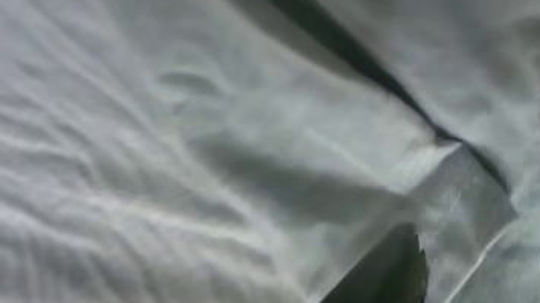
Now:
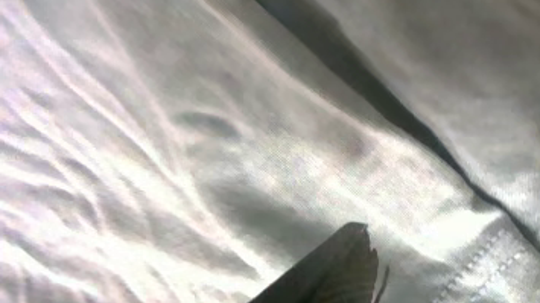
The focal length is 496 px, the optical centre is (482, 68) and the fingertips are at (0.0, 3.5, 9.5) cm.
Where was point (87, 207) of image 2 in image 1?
[82, 169]
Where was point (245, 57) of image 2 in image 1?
[221, 18]
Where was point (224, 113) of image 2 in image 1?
[204, 72]
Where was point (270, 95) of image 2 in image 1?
[246, 53]
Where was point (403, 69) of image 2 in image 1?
[366, 23]
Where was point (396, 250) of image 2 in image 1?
[370, 190]
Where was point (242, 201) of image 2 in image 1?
[227, 153]
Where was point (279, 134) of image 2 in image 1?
[256, 89]
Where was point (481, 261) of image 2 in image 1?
[442, 193]
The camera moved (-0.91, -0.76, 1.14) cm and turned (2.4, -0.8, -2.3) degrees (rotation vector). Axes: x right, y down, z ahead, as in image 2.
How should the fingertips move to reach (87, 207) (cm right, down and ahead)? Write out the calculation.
In image 1: (82, 169)
Lens distortion: small
Corrected for the turn = (82, 169) rotated by (-2.4, 0.8, 2.3) degrees = (86, 174)
Parallax in y = 174 - 207 = -33 px
Pixels from centre = 174 - 68 = 106 px
Depth = (focal length * move down - pixels from centre * move ahead) / parallax = (496 * (-0.76) - 106 * 1.14) / (-33) = (-376.96 - 120.84) / (-33) = -497.8 / (-33) = 15.1 cm
Right of the camera ≈ -12.2 cm
Down from the camera ≈ 4.3 cm
From the fingertips = (right, down, depth) - fingertips = (-12.2, 4.3, 15.1) - (0.0, 3.5, 9.5) = (-12.2, 0.8, 5.6) cm
Between the fingers? no
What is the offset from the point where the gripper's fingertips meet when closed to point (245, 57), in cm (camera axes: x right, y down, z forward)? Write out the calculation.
In image 1: (221, 18)
Lens distortion: small
Corrected for the turn = (221, 18) rotated by (-2.4, 0.8, 2.3) degrees = (233, 29)
Parallax in y = 29 - 57 = -28 px
Pixels from centre = 29 - 68 = -39 px
Depth = (focal length * move down - pixels from centre * move ahead) / parallax = (496 * (-0.76) - (-39) * 1.14) / (-28) = (-376.96 - (-44.46)) / (-28) = -332.5 / (-28) = 11.9 cm
Right of the camera = (x - centre x) * depth / focal length = (245 - 482) * 11.9 / 496 = -5.7 cm
Down from the camera = (y - centre y) * depth / focal length = (57 - 68) * 11.9 / 496 = -0.3 cm
From the fingertips = (right, down, depth) - fingertips = (-5.7, -0.3, 11.9) - (0.0, 3.5, 9.5) = (-5.7, -3.8, 2.4) cm
Between the fingers? no
